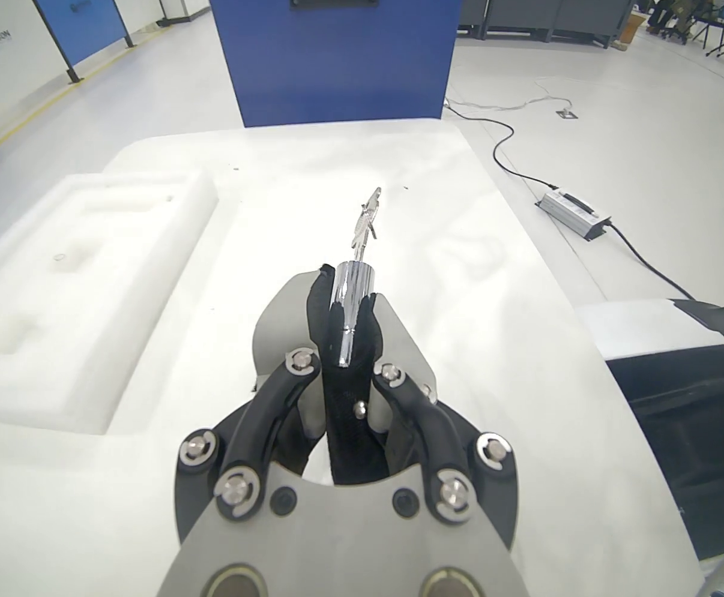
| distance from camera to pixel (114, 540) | 15 centimetres. |
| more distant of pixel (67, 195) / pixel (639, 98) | Pixel (639, 98). |
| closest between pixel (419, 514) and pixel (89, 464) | Pixel (419, 514). |
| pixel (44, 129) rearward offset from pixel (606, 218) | 83 centimetres. |
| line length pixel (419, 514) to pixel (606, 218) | 155 centimetres. |
